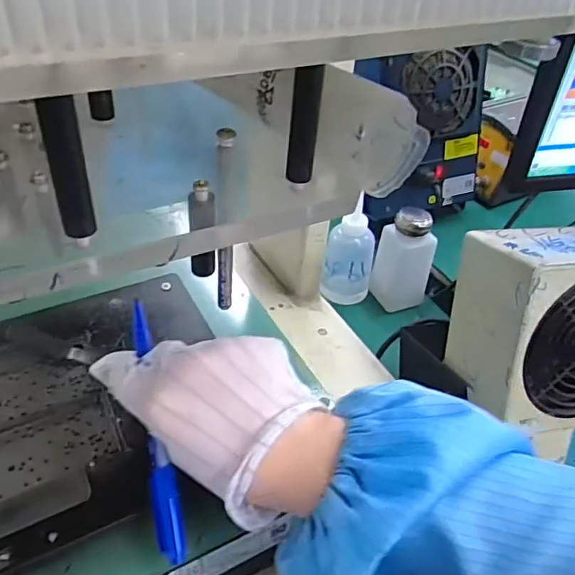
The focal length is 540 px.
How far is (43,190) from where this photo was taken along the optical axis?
23.6cm

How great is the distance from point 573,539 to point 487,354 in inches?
7.20

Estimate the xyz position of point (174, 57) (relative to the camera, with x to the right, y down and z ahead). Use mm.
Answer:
(-24, -49, 115)

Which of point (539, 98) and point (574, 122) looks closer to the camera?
point (539, 98)

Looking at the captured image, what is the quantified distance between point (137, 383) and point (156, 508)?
0.215 feet

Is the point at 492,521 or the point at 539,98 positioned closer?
the point at 492,521

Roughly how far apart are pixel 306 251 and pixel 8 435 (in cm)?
29.9

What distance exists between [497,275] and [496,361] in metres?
0.07

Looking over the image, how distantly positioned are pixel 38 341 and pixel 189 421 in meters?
0.17

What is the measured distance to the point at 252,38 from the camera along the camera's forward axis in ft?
0.40

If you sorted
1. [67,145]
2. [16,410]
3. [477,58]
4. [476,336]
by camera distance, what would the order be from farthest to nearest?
[477,58] > [476,336] > [16,410] > [67,145]

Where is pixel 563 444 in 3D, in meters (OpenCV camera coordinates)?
(0.219, 0.124, 0.427)

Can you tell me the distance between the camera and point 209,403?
0.851ft

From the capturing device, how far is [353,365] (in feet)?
1.63

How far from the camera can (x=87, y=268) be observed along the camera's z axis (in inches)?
6.93

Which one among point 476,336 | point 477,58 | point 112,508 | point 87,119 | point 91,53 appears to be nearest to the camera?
point 91,53

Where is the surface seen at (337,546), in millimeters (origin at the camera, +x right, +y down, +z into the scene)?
(21, 109, 226)

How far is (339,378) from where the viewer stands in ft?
1.63

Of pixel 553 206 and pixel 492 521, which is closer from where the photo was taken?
pixel 492 521

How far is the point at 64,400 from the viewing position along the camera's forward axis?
34.0 centimetres

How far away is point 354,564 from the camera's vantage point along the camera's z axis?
0.722 ft

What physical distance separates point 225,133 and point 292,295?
0.33m

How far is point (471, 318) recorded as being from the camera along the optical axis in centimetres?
43.2
